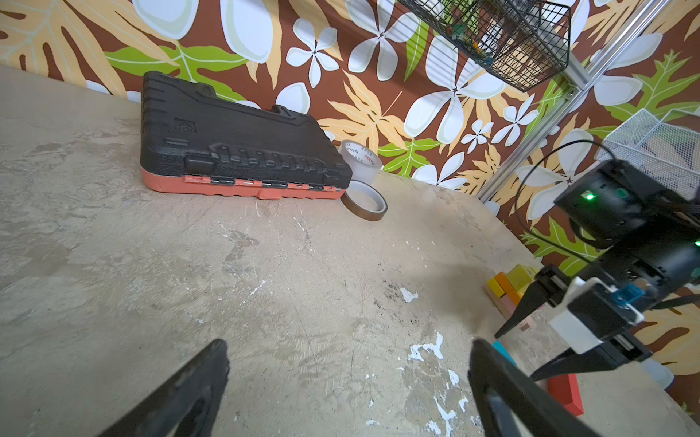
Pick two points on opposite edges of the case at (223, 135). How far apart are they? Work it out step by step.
Physical size ≈ 25.6 cm
Opposite edges: (141, 130), (331, 143)
Apparent size = √((331 − 141)² + (143 − 130)²) = 190 px
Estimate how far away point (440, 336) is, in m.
0.308
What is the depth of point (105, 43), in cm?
34.7
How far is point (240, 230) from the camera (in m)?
0.284
